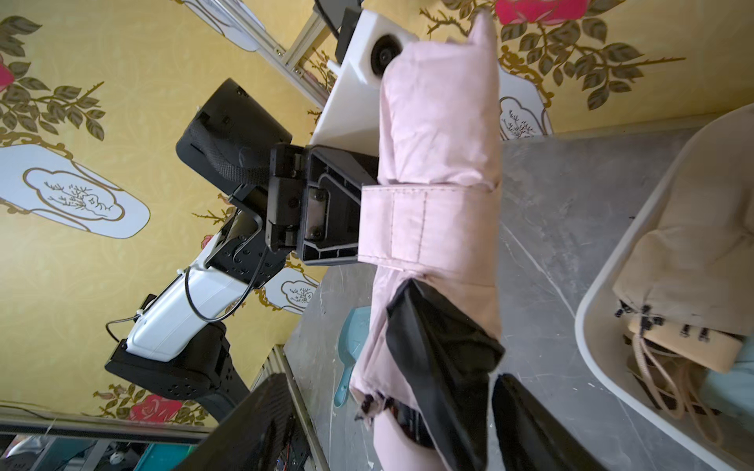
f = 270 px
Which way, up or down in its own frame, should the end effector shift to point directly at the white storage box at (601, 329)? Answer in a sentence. In the tool frame, pointing straight at the white storage box at (601, 329) requires the gripper to move down.
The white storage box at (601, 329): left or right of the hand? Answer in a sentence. Relative to the end effector, the white storage box falls on the right.
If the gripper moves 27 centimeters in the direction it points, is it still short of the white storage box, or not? No.
